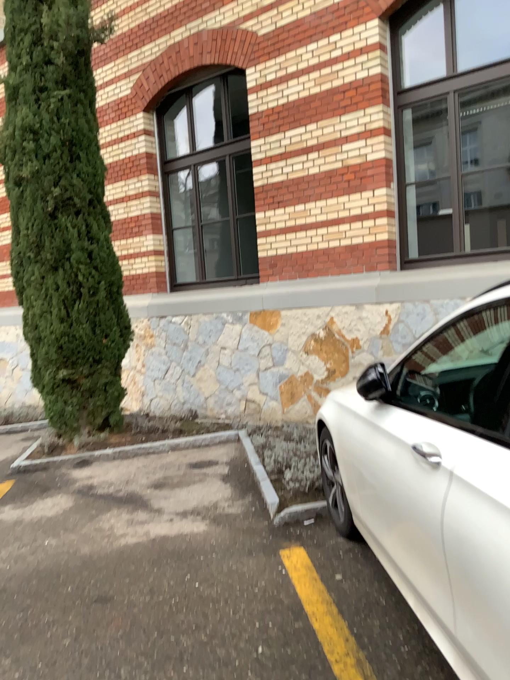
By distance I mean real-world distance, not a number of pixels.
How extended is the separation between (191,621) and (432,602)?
127 centimetres

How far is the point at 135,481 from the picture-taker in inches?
192

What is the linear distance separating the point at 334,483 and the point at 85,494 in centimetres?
236

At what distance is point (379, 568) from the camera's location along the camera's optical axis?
2.87m

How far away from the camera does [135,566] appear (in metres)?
3.26

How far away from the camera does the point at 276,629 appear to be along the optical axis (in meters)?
2.51

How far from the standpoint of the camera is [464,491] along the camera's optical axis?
5.00 feet

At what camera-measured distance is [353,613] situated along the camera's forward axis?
8.40 feet

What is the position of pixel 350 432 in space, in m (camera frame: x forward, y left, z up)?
(2.78, -0.48, -0.50)

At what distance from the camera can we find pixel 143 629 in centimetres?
260

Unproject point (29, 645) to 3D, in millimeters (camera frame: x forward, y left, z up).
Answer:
(2559, 1021, -1422)

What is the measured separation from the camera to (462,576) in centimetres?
152

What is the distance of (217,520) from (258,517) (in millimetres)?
273

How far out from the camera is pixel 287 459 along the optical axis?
172 inches

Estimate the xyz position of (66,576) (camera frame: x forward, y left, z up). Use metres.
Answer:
(3.21, 1.07, -1.39)
